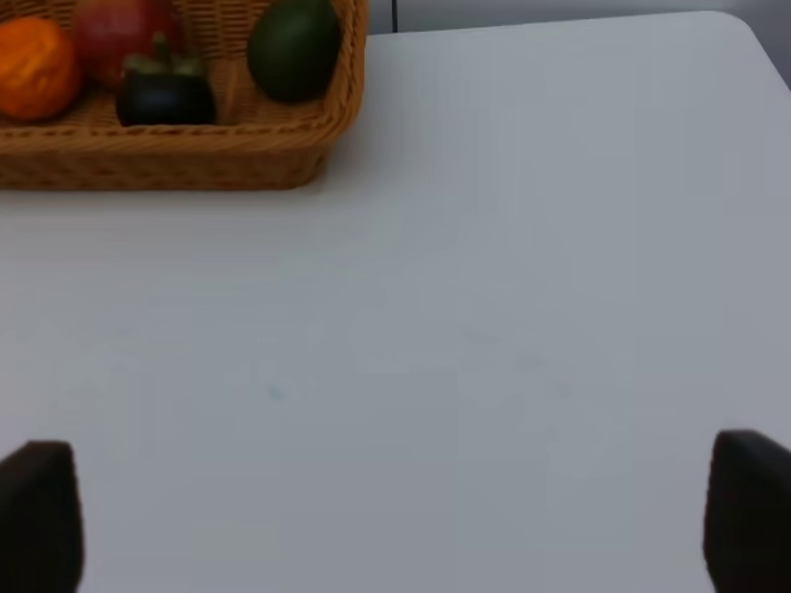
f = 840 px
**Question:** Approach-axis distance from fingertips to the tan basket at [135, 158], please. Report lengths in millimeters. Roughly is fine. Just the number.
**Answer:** 409

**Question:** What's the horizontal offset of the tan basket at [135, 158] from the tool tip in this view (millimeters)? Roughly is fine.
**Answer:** left by 135

